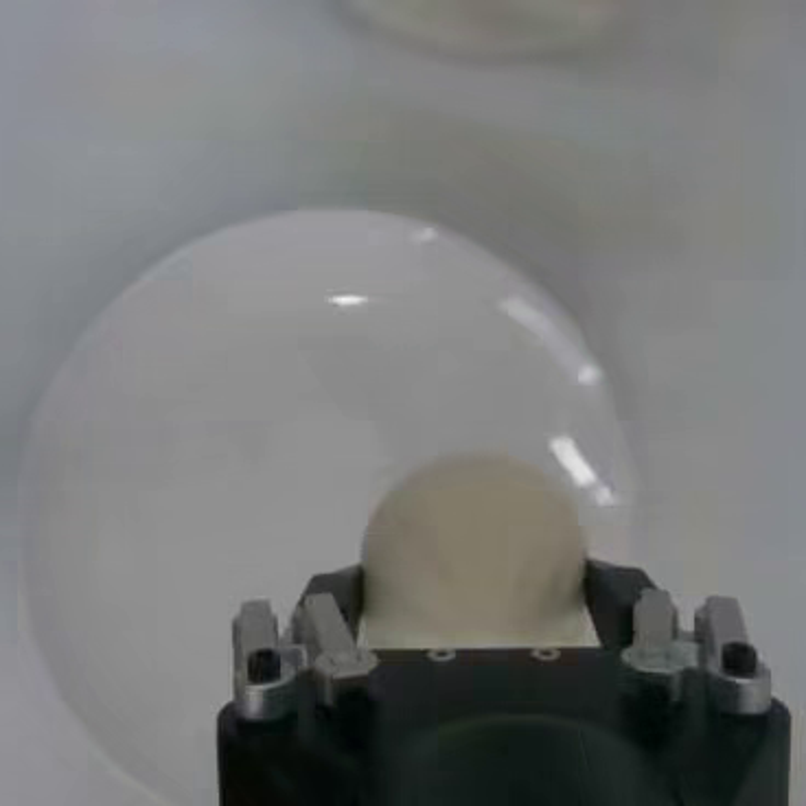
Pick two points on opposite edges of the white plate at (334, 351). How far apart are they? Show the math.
Real size ≈ 30.5 cm
Edges: (29, 622), (560, 311)
Apparent size = √((560 - 29)² + (622 - 311)²) = 615 px
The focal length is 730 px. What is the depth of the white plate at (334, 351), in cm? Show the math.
Distance = focal length × real size / apparent size = 730 × 30.5 / 615 = 36.2 cm
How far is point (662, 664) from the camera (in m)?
0.158
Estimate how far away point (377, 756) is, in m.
0.133
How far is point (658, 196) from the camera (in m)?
0.445
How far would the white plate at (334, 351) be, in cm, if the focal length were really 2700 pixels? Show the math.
Distance = focal length × real size / apparent size = 2700 × 30.5 / 615 = 133.9 cm
